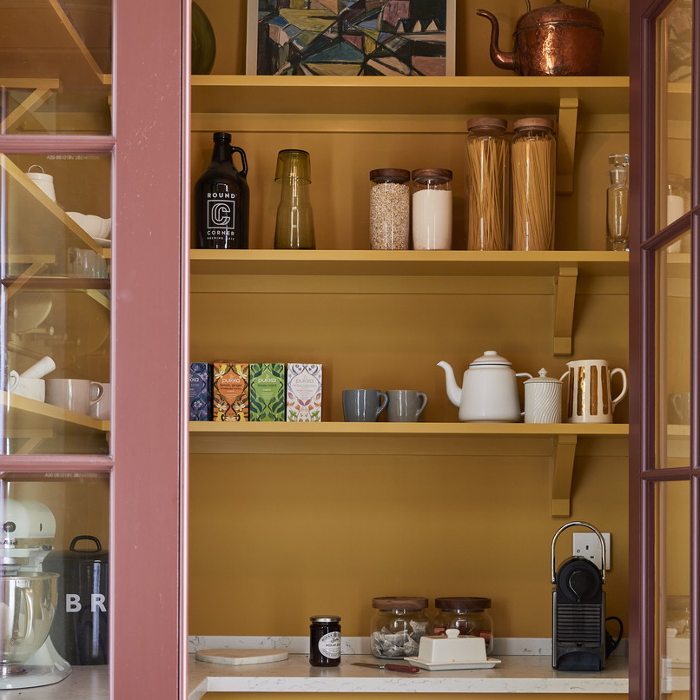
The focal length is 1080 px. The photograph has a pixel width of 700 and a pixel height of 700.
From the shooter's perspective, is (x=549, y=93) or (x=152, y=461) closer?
(x=152, y=461)

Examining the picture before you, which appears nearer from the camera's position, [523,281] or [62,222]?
[62,222]

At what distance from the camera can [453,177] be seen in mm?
2932

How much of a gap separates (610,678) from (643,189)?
1.17 metres

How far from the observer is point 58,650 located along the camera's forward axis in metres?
1.22

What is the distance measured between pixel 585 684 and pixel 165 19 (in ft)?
5.85

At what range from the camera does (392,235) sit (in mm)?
2698

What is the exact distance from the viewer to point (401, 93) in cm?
274

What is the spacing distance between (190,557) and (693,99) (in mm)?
1848

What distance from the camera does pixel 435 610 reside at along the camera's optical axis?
285cm

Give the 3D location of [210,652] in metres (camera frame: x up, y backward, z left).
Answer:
(-0.76, -2.70, 0.35)

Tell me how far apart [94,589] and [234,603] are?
1726 mm

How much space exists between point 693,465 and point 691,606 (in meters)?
0.21

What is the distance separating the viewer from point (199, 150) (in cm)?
295

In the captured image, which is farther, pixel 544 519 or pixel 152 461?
pixel 544 519

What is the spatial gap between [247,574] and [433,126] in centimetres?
132

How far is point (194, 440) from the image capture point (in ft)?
9.51

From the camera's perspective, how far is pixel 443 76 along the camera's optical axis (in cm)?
275

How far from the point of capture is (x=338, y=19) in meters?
2.93

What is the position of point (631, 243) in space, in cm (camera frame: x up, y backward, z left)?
(19, -190, -50)

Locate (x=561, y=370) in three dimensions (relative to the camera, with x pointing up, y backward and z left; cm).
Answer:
(-6, -289, -57)
